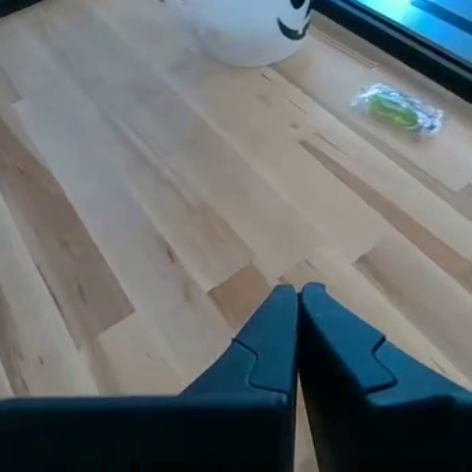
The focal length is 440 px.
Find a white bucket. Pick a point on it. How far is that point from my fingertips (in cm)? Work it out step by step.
Where the fingertips would meet: at (301, 302), depth ≈ 10.9 cm
White bucket: at (251, 14), depth ≈ 38.6 cm
Forward = object depth - fingertip depth = 38.6 - 10.9 = 27.7 cm
Right of the fingertips ≈ -1.6 cm
Down from the fingertips ≈ -20.5 cm
Straight-line distance = sqrt(forward^2 + right^2 + down^2) = sqrt(27.7^2 + (-1.6)^2 + (-20.5)^2) = 34.5 cm
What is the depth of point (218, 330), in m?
0.283
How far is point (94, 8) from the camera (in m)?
0.525
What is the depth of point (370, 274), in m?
0.295
